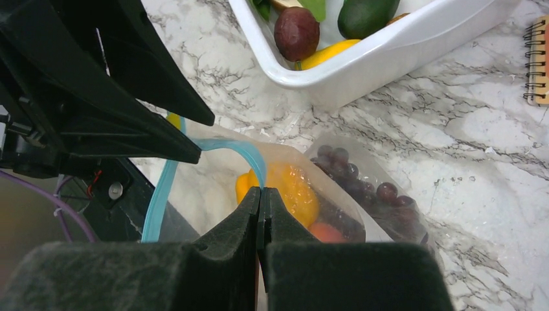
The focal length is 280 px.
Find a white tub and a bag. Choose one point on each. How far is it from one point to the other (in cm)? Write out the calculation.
White tub: pixel (445, 23), depth ≈ 23.3 cm
Bag: pixel (395, 208), depth ≈ 28.4 cm
Offset in the image plane ≈ 16.7 cm
Depth offset = 28.4 − 23.3 = 5.1 cm
Total distance = √(offset in the image plane² + depth offset²) = √(16.7² + 5.1²) = 17.5 cm
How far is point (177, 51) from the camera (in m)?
0.498
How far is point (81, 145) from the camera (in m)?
0.172
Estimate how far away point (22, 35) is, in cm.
10.1
